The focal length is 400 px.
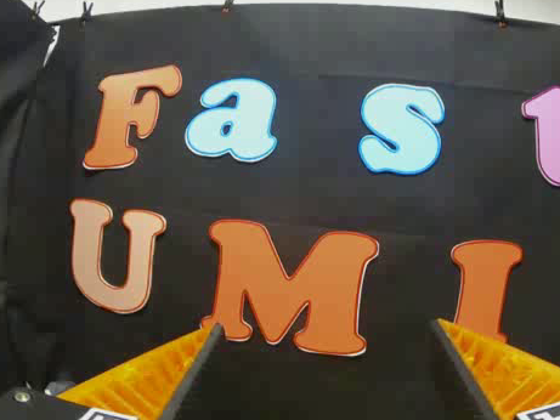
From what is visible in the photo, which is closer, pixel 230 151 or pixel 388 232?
pixel 388 232

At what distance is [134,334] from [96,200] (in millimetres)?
433

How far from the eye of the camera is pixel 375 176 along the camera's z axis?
34.05 inches

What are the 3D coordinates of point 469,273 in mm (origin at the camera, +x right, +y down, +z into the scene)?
(391, 164, 764)

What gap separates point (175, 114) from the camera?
1067 mm

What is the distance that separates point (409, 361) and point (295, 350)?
243 millimetres

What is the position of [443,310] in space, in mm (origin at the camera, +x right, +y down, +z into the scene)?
(332, 249, 762)

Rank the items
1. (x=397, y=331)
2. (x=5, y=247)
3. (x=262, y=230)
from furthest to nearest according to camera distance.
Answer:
1. (x=5, y=247)
2. (x=262, y=230)
3. (x=397, y=331)

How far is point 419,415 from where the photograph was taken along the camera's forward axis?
0.721 meters

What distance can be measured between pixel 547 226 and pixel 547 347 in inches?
12.43

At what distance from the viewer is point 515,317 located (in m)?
0.714

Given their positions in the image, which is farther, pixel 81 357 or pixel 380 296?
pixel 81 357

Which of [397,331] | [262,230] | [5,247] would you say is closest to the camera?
[397,331]

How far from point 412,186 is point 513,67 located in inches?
19.40

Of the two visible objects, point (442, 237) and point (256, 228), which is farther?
point (256, 228)

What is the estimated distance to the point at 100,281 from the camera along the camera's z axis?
99.2cm

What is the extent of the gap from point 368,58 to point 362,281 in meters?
0.648

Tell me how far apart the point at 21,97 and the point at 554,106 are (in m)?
1.740

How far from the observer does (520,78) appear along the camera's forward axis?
2.791ft

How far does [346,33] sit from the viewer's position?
3.310 ft

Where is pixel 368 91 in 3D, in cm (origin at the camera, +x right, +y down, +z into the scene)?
(21.6, -33.4, 92.6)

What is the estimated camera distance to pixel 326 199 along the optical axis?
2.892ft

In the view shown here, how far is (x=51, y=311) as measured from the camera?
1049mm
